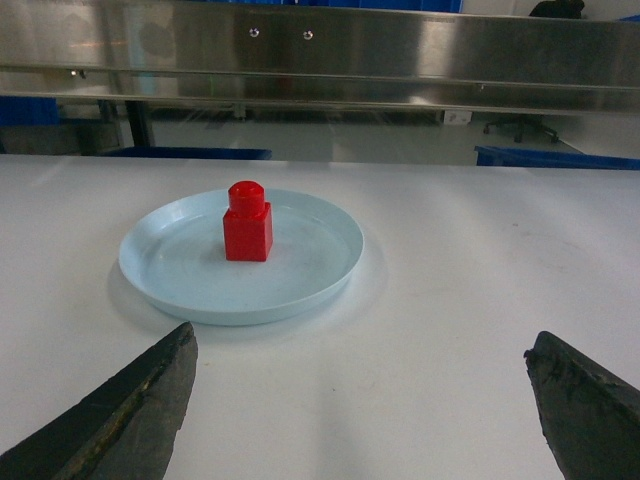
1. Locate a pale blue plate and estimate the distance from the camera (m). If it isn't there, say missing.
[181, 279], 0.30 m
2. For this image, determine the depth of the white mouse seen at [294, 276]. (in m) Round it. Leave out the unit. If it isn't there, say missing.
missing
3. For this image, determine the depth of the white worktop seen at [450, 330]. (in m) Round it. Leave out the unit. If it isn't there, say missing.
0.28
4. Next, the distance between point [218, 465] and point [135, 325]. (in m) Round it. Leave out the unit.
0.12
